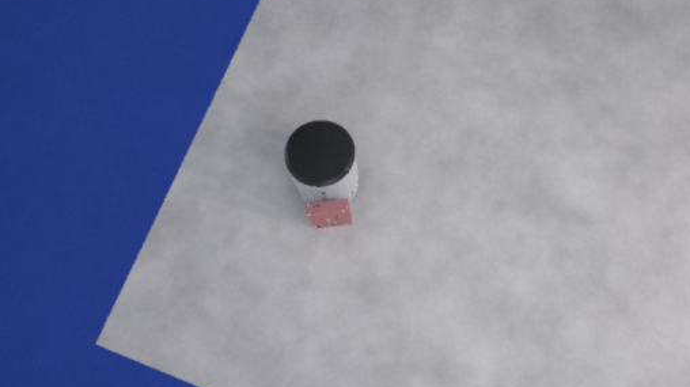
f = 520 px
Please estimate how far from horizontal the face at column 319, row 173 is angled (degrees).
0
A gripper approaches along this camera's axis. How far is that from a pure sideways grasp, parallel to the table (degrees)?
74
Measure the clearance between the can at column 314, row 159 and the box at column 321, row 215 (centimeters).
0.5
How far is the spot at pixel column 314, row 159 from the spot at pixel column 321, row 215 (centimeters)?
6.7
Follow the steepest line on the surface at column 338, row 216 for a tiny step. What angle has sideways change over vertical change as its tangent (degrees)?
1
